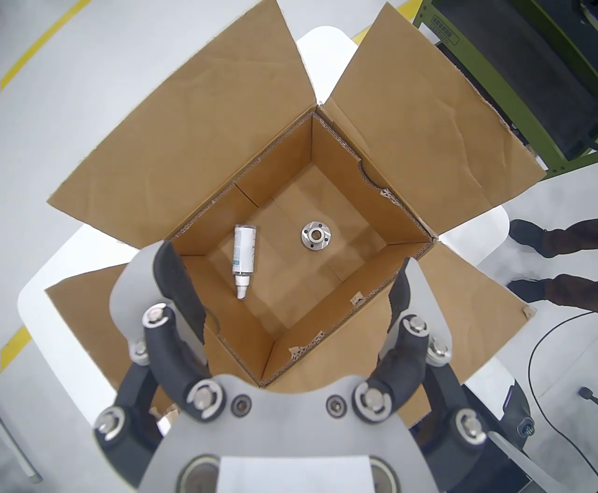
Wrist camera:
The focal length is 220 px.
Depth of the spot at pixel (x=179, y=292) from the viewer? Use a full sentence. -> The spot at pixel (x=179, y=292) lies at roughly 9.7 cm from the camera.
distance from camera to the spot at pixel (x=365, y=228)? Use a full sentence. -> Along the camera's viewing axis, the spot at pixel (x=365, y=228) is 44.9 cm out.
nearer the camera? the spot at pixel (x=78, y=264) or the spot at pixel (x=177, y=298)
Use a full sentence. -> Measured from the camera, the closer of the spot at pixel (x=78, y=264) and the spot at pixel (x=177, y=298) is the spot at pixel (x=177, y=298).
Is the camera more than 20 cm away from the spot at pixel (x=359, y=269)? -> Yes.
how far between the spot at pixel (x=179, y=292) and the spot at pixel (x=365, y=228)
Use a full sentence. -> The Euclidean distance from the spot at pixel (x=179, y=292) to the spot at pixel (x=365, y=228) measures 40.9 cm.
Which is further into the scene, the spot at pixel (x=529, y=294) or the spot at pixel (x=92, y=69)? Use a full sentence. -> Seen from the camera, of the spot at pixel (x=529, y=294) and the spot at pixel (x=92, y=69) the further one is the spot at pixel (x=529, y=294).
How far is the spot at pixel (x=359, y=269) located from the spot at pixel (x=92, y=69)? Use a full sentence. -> The spot at pixel (x=359, y=269) and the spot at pixel (x=92, y=69) are 125.1 cm apart.
